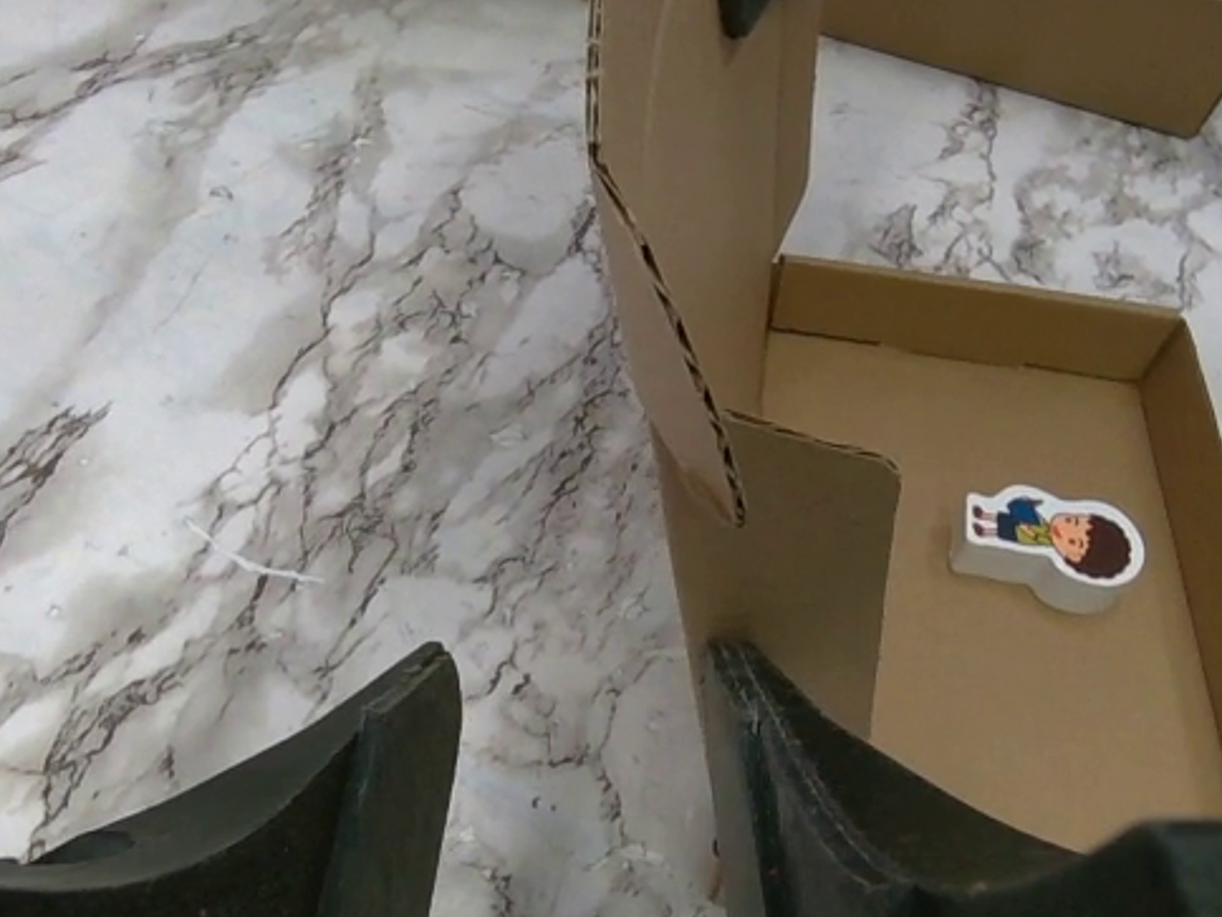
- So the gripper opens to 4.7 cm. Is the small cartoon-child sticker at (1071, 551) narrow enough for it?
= Yes
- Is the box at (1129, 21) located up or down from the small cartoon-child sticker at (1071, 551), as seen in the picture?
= up
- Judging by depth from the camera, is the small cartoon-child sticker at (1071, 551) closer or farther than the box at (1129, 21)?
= closer
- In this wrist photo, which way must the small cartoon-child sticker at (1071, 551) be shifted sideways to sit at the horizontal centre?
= left
